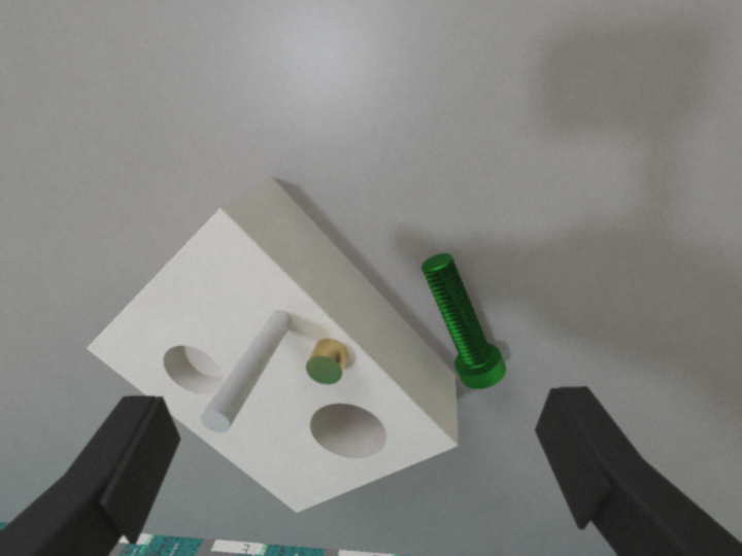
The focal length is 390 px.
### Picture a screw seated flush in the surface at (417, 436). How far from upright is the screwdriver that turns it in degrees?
0

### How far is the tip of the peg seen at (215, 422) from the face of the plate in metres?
0.069

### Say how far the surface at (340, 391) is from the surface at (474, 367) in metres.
0.087

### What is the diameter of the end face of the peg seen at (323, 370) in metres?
0.019

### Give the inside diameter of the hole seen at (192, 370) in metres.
0.038

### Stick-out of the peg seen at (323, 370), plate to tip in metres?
0.014

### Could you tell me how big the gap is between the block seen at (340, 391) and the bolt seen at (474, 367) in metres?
0.009

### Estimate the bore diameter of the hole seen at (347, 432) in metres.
0.048

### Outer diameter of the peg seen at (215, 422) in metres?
0.012

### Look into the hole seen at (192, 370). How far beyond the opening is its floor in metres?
0.016

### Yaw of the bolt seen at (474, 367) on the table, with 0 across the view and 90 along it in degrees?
65

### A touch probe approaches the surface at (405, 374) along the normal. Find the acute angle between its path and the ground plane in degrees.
0

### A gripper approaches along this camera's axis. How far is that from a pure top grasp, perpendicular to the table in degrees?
30

